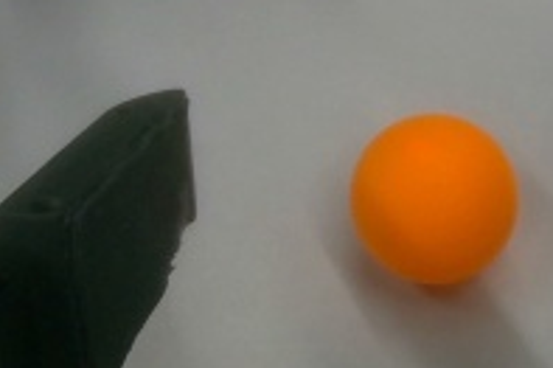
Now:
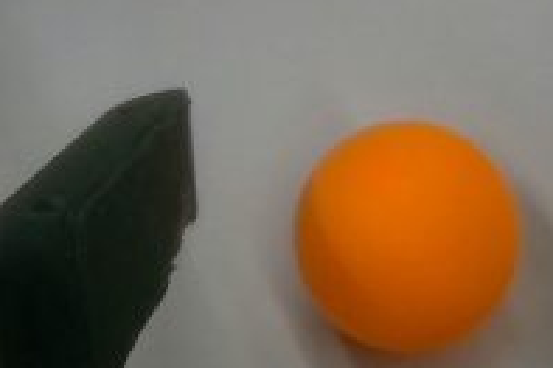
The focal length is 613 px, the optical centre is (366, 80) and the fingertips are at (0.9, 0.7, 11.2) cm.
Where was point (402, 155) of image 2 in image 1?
[431, 138]
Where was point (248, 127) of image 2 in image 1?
[298, 130]
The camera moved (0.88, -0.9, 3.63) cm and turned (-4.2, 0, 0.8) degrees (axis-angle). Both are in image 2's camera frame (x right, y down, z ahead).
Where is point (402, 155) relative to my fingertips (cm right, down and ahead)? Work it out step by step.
In image 1: (431, 138)
Lens distortion: small
With the camera's turn undone = (431, 138) rotated by (4.2, 0, -0.8) degrees = (431, 92)
Shift in y = 92 - 155 = -63 px
Pixels from centre = 92 - 80 = 12 px
Depth = (focal length * move down - pixels from centre * move ahead) / shift = (613 * (-0.9) - 12 * 3.63) / (-63) = (-551.7 - 43.56) / (-63) = -595.26 / (-63) = 9.4 cm
Right of the camera = (x - centre x) * depth / focal length = (402 - 366) * 9.4 / 613 = 0.6 cm
Down from the camera = (y - centre y) * depth / focal length = (155 - 80) * 9.4 / 613 = 1.2 cm
From the fingertips = (right, down, depth) - fingertips = (0.6, 1.2, 9.4) - (0.9, 0.7, 11.2) = (-0.3, 0.5, -1.8) cm
Between the fingers? yes
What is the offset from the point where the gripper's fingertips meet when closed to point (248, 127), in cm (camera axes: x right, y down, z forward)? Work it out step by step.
In image 1: (298, 130)
Lens distortion: small
With the camera's turn undone = (298, 130) rotated by (4.2, 0, -0.8) degrees = (299, 86)
Shift in x = 299 - 248 = 51 px
Pixels from centre = 299 - 366 = -67 px
Depth = (focal length * move right - pixels from centre * move ahead) / shift = (613 * 0.88 - (-67) * 3.63) / 51 = (539.44 - (-243.21)) / 51 = 782.65 / 51 = 15.3 cm
Right of the camera = (x - centre x) * depth / focal length = (248 - 366) * 15.3 / 613 = -2.9 cm
Down from the camera = (y - centre y) * depth / focal length = (127 - 80) * 15.3 / 613 = 1.2 cm
From the fingertips = (right, down, depth) - fingertips = (-2.9, 1.2, 15.3) - (0.9, 0.7, 11.2) = (-3.8, 0.5, 4.1) cm
Between the fingers? no
